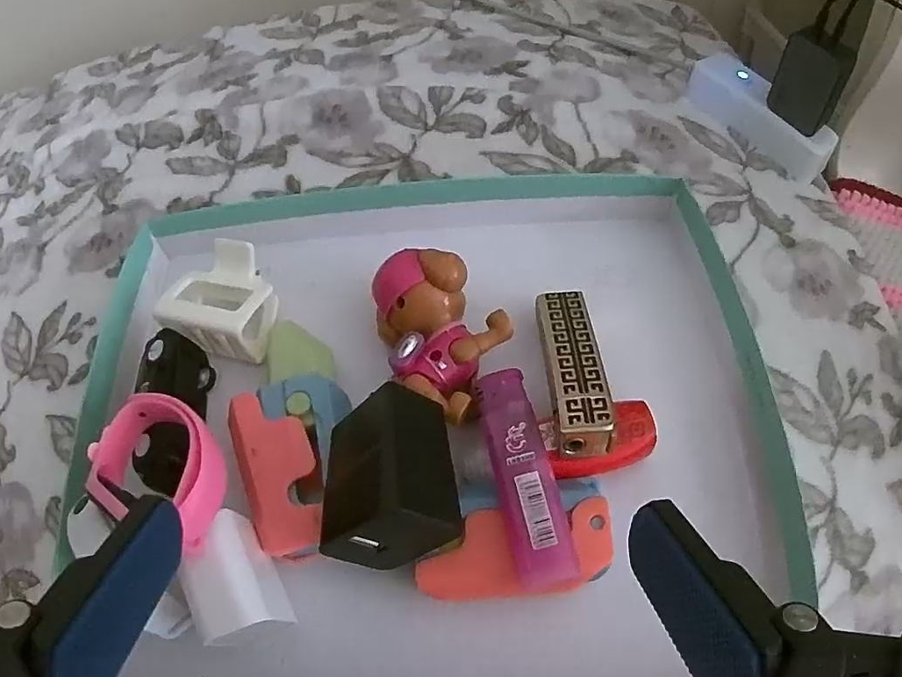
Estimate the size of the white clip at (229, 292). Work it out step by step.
Actual size ≈ 5.2 cm
Edges: (201, 345), (254, 247)
Size in the image = sqrt((254 - 201)^2 + (345 - 247)^2) = 111 px
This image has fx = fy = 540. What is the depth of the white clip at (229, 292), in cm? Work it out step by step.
Depth = focal length * actual size / size in the image = 540 * 5.2 / 111 = 25.3 cm
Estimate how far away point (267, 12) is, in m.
0.477
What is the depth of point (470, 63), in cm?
36.9
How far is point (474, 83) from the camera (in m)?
0.353
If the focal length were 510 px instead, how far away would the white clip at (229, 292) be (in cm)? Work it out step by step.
Depth = focal length * actual size / size in the image = 510 * 5.2 / 111 = 23.9 cm
